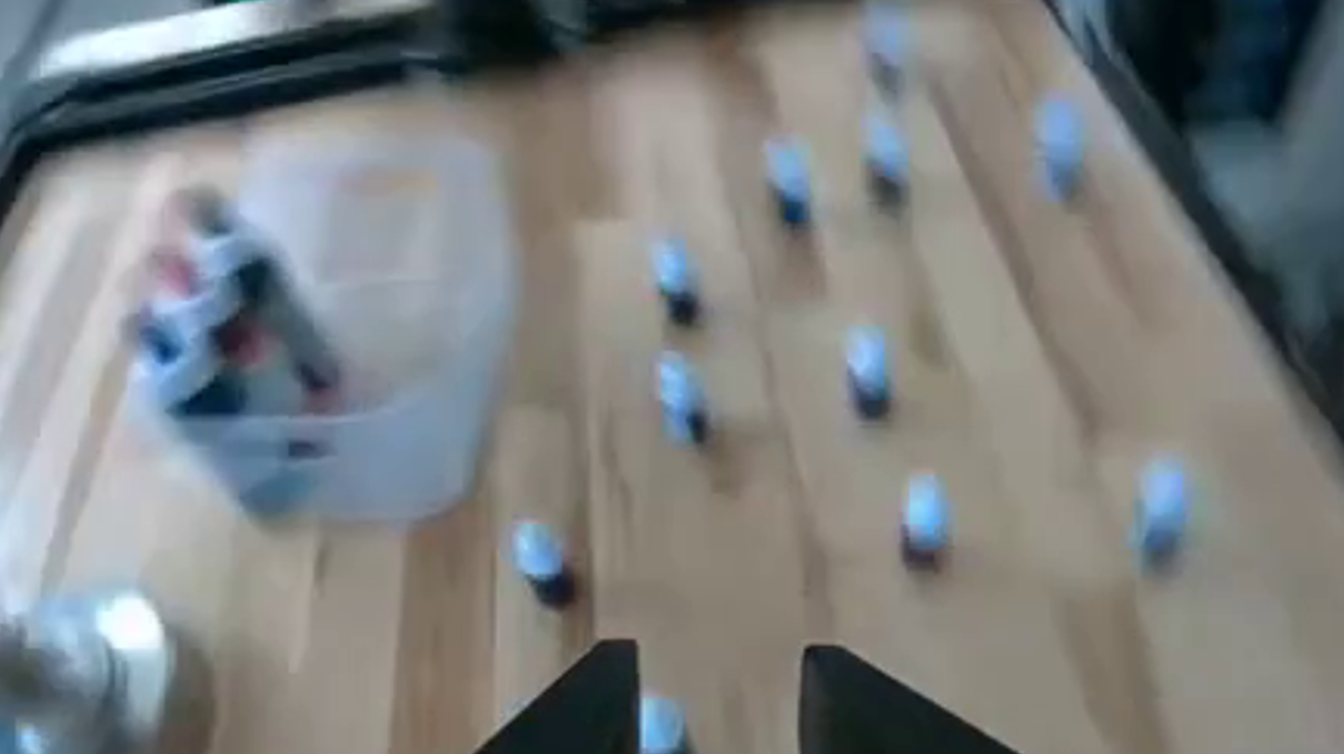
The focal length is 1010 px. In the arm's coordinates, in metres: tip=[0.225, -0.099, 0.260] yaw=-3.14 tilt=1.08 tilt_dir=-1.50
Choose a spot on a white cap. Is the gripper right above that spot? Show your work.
White cap: pixel (535, 544)
Going straight down, the gripper lands: below the picture
Error right in the picture ≈ -0.082 m
Error up in the picture ≈ 0.209 m
Picture right, in the arm's axes = (cos(yaw), sin(yaw)) = (cos(-3.14), sin(-3.14)) = (-1.000, -0.002)
Picture up, in the arm's axes = (-sin(yaw), cos(yaw)) = (0.002, -1.000)
Move = error right · picture right + error up · picture up = -0.082 · (-1.000, -0.002) + 0.209 · (0.002, -1.000) = (0.082, -0.209) m
New position = tip + move = (0.225, -0.099) + (0.082, -0.209) = (0.307, -0.308) m
Distance to move = √(0.082² + (-0.209)²) = 0.225 m
Lined up (within 0.02 m)? 0.225 ≥ 0.02, so no
